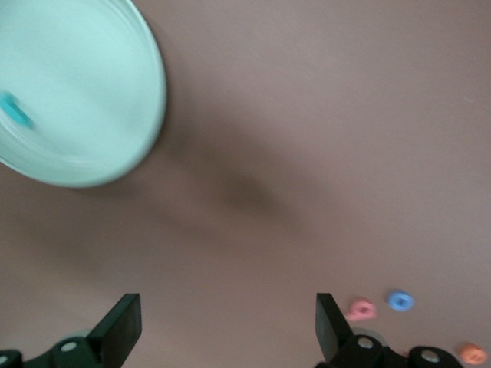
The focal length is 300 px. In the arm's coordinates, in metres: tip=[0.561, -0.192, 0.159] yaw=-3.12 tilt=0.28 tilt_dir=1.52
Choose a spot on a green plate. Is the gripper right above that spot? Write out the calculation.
Green plate: pixel (146, 85)
Where the gripper would land: (240, 190)
Error right in the image ≈ -0.084 m
Error up in the image ≈ 0.108 m
Image right, in the arm's axes = (cos(yaw), sin(yaw)) = (cos(-3.12), sin(-3.12)) = (-1.000, -0.022)
Image up, in the arm's axes = (-sin(yaw), cos(yaw)) = (0.022, -1.000)
Move = error right × image right + error up × image up = -0.084 × (-1.000, -0.022) + 0.108 × (0.022, -1.000) = (0.086, -0.106) m
New position = tip + move = (0.561, -0.192) + (0.086, -0.106) = (0.647, -0.298) m
Length of the move = √(0.086² + (-0.106)²) = 0.136 m
Lined up (within 0.02 m)? 0.136 ≥ 0.02, so no
